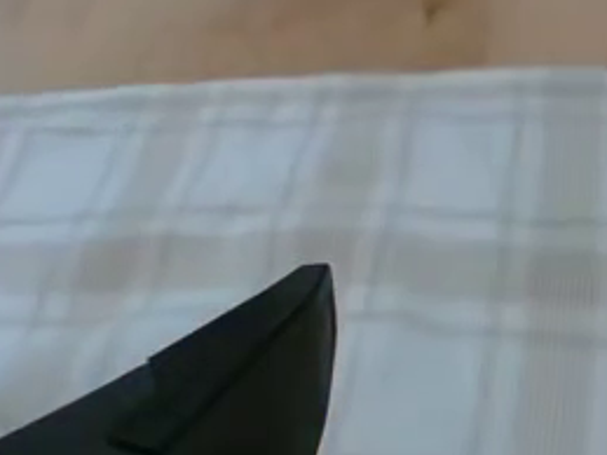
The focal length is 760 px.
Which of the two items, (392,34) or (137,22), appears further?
(137,22)

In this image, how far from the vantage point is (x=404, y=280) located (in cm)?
22.1

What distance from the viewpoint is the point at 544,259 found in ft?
0.692

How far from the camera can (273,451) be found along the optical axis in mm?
84

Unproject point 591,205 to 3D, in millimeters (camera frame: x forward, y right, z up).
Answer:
(216, 86, 6)

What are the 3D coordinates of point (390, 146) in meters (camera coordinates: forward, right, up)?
(0.254, 0.030, 0.027)

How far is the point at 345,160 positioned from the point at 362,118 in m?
0.019

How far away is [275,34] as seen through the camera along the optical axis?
1.023 ft

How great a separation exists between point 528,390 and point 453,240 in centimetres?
5.2

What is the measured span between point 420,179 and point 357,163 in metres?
0.024

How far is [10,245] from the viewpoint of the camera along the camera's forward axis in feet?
0.914

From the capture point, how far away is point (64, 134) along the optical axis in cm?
30.6

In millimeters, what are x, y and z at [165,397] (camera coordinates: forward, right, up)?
(73, -12, -15)

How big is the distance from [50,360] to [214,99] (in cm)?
10.8

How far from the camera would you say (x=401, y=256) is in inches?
8.93

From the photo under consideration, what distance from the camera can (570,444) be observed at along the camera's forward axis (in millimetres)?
179

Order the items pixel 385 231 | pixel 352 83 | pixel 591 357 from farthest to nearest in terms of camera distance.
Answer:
pixel 352 83
pixel 385 231
pixel 591 357

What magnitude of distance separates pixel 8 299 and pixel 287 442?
7.71 inches

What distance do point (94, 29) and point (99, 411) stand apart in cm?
30.2

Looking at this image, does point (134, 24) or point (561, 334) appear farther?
point (134, 24)

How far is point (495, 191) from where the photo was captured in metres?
0.230

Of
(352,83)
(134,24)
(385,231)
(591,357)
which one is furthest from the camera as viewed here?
(134,24)
